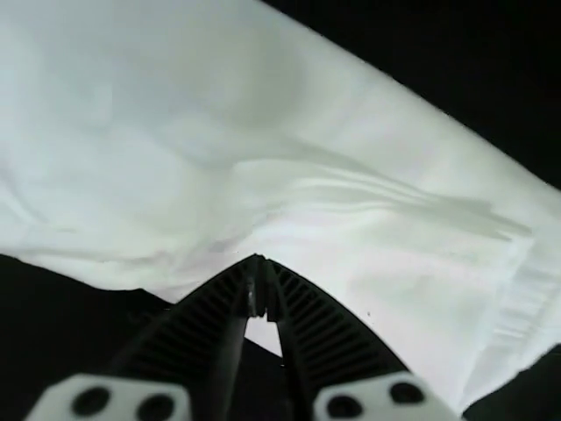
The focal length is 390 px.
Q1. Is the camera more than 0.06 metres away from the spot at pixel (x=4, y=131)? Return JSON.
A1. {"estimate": true}

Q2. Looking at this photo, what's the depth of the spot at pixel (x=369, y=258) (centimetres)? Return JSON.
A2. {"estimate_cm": 17.1}

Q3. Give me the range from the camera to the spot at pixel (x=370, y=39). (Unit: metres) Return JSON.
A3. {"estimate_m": 0.155}

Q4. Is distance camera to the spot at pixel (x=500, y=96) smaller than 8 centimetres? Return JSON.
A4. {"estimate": false}

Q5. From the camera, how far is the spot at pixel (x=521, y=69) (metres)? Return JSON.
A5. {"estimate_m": 0.159}

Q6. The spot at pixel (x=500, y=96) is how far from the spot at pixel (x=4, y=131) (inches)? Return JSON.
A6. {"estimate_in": 7.7}

